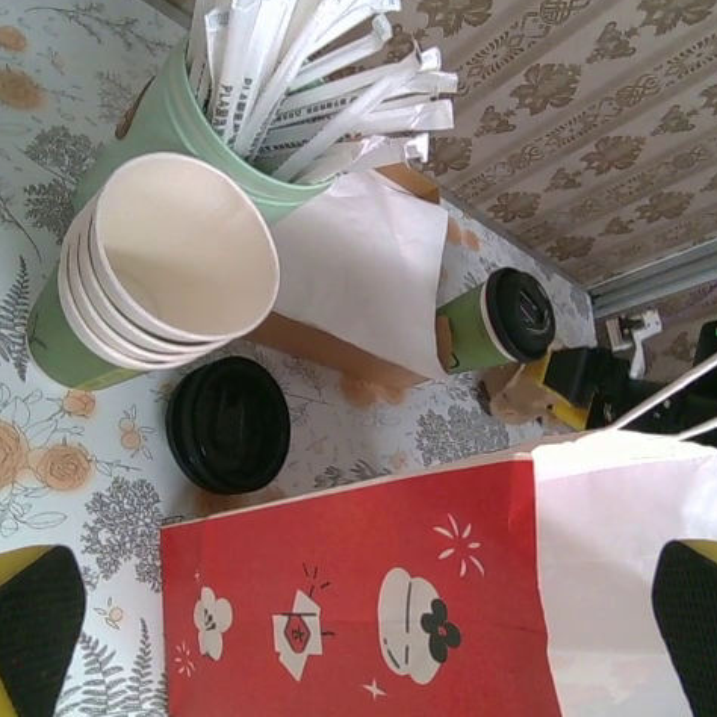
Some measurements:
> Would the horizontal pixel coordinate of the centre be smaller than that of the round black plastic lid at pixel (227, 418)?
no
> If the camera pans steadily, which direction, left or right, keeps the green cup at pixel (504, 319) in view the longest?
right
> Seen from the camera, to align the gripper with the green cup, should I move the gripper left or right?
right
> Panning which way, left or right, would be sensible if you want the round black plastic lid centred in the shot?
left
